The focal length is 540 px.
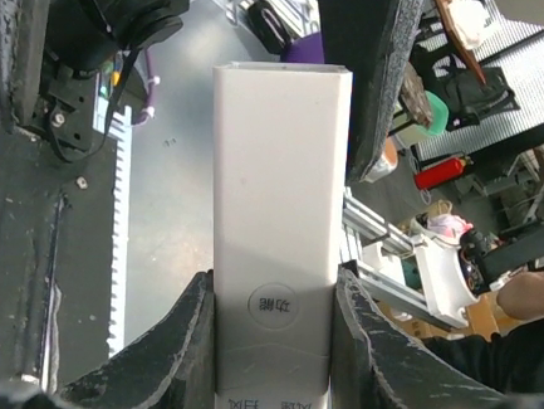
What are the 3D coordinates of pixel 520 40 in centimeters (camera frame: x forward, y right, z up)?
(423.4, 197.4, 129.7)

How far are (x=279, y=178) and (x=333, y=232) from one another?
0.055 ft

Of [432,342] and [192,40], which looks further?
[192,40]

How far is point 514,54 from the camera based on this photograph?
4266mm

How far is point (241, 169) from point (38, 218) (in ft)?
1.095

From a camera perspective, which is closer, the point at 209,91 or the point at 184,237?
the point at 184,237

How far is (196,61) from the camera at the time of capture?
2.202 ft

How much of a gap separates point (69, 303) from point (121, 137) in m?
0.174

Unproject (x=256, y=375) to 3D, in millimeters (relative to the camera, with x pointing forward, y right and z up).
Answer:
(132, -4, -42)

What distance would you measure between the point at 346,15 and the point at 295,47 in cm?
75.1

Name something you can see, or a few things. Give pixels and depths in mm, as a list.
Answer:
- remote (280, 193): 116 mm

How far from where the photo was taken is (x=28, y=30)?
0.103 meters

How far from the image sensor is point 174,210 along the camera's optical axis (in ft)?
1.739

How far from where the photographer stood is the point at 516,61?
425.9cm

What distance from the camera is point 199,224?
555mm

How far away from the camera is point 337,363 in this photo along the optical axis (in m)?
0.121

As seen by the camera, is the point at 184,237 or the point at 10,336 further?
the point at 184,237

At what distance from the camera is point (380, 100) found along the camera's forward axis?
127mm
